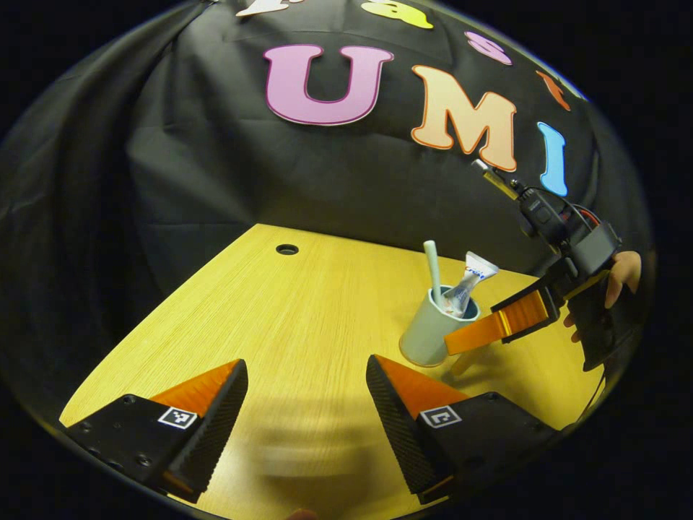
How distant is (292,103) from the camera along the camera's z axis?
412 mm

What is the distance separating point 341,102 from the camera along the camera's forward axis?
41.8cm

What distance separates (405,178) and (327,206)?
217mm

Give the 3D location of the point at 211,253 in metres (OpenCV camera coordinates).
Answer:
(-0.405, -0.023, 0.609)

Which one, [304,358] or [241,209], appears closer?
[304,358]

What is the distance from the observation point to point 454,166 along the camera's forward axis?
516 millimetres

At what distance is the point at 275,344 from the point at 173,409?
0.227 m

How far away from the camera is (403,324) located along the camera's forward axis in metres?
0.367

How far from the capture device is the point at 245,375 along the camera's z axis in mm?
122

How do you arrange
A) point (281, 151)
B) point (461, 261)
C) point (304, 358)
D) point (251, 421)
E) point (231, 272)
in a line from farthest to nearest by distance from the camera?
point (461, 261) > point (281, 151) > point (231, 272) > point (304, 358) > point (251, 421)

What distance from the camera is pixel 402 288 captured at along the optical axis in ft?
1.527

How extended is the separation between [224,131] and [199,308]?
1.555ft

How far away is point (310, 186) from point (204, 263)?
0.425 meters

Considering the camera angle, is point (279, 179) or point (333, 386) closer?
point (333, 386)

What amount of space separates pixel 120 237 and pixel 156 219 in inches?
5.62

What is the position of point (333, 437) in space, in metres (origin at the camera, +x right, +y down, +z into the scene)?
(-0.003, 0.209, 0.173)

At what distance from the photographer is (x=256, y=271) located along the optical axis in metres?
0.411

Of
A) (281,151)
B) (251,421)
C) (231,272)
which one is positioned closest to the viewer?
(251,421)

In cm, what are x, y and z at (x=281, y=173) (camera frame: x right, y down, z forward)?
(-15.3, -24.2, 51.3)

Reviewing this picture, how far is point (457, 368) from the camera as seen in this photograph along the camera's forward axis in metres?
0.271

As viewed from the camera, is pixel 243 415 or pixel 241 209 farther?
pixel 241 209

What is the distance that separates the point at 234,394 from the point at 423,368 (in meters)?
0.273

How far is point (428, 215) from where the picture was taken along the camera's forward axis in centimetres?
59.5
